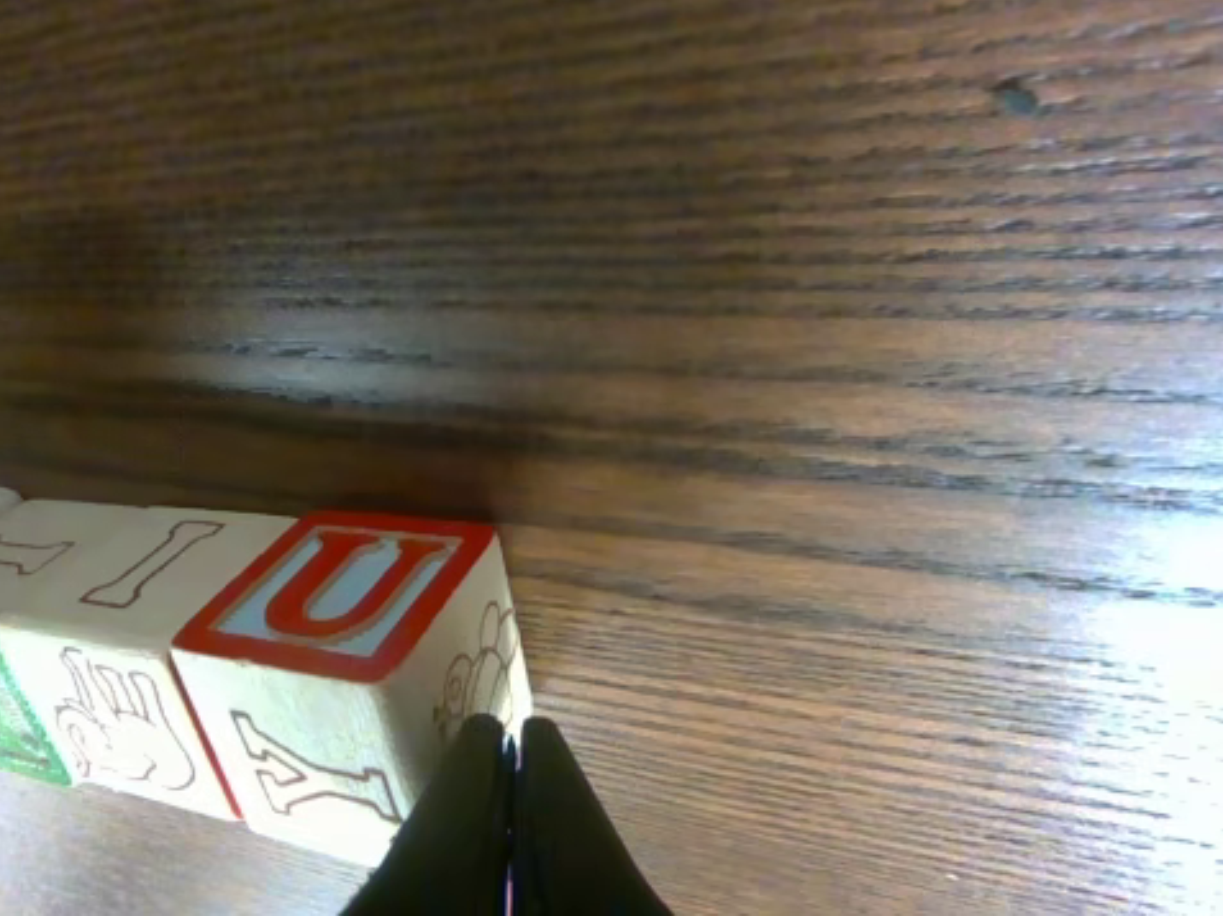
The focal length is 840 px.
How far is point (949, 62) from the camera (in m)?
0.067
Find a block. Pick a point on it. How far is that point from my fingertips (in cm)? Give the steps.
Where the fingertips would meet: at (503, 756), depth ≈ 9.5 cm
Block: at (344, 650), depth ≈ 9.0 cm
Ahead = object depth − fingertip depth = 9.0 − 9.5 = -0.5 cm
Right of the fingertips ≈ -1.7 cm
Down from the fingertips ≈ -1.3 cm
Distance = √(ahead² + right² + down²) = √((-0.5)² + (-1.7)² + (-1.3)²) = 2.2 cm
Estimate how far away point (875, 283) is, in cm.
7.7
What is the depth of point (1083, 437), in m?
0.076
